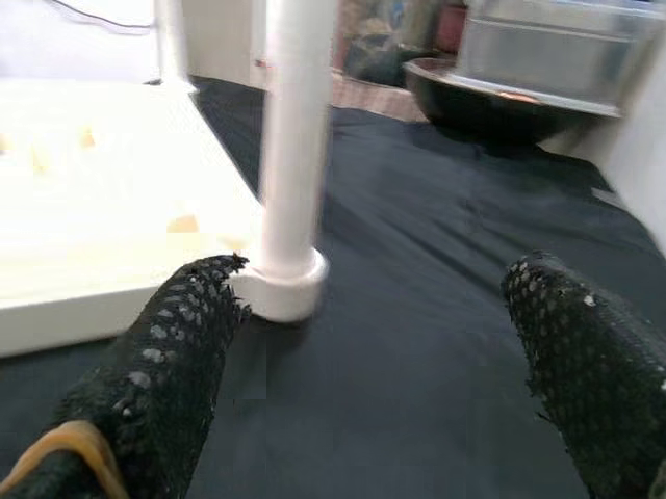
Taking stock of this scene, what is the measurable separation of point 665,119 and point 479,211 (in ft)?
0.998

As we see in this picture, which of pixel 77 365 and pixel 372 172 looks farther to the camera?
pixel 372 172

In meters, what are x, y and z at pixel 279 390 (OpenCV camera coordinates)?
(-0.031, 0.084, 0.241)

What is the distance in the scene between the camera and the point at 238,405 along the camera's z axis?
0.746 feet

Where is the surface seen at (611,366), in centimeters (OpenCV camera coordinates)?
(4.4, 1.9, 6.6)

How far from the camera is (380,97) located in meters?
1.116

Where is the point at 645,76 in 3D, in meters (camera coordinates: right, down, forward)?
(0.476, -0.256, 0.640)

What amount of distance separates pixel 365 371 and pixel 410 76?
2.358 feet

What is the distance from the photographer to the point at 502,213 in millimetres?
505

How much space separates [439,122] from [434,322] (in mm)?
603

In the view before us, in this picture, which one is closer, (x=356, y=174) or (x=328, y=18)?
(x=328, y=18)

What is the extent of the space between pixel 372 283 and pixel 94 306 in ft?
0.651

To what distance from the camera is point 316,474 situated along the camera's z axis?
0.661 feet

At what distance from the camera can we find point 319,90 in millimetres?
223

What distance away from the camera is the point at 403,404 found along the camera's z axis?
0.245 m

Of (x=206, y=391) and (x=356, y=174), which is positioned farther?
(x=356, y=174)

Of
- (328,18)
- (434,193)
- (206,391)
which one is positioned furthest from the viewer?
(434,193)

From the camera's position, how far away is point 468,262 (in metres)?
0.395

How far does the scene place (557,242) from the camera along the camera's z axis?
457 millimetres

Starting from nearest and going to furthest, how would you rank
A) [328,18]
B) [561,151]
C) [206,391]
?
[206,391] → [328,18] → [561,151]

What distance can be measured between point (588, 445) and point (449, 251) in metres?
0.347

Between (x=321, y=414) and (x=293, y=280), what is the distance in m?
0.085

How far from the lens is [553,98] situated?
26.77 inches
